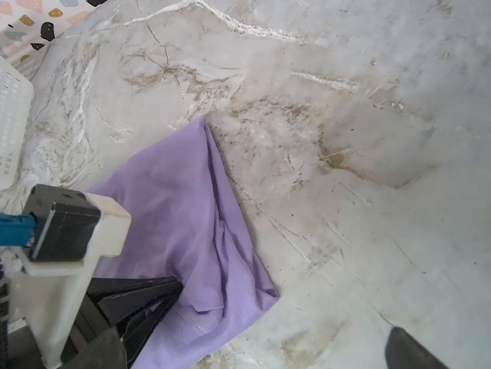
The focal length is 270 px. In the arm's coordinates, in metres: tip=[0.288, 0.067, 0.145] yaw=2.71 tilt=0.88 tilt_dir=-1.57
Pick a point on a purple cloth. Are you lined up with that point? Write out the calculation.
Purple cloth: pixel (189, 240)
Where the gripper would land, going straight down: (327, 308)
Gap right in the picture ≈ -0.114 m
Gap up in the picture ≈ 0.052 m
Picture right, in the arm's axes = (cos(yaw), sin(yaw)) = (cos(2.71), sin(2.71)) = (-0.908, 0.418)
Picture up, in the arm's axes = (-sin(yaw), cos(yaw)) = (-0.418, -0.908)
Move = gap right × picture right + gap up × picture up = -0.114 × (-0.908, 0.418) + 0.052 × (-0.418, -0.908) = (0.082, -0.095) m
New position = tip + move = (0.288, 0.067) + (0.082, -0.095) = (0.370, -0.028) m
Distance to move = √(0.082² + (-0.095)²) = 0.125 m
Lined up (within 0.02 m)? 0.125 ≥ 0.02, so no
